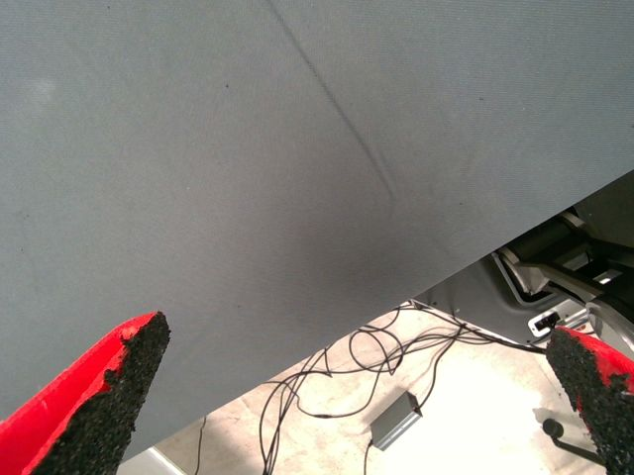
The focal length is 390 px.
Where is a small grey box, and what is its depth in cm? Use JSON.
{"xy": [401, 415], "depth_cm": 137.0}
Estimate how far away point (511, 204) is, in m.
0.24
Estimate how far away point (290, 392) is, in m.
1.40
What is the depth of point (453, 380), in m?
1.41
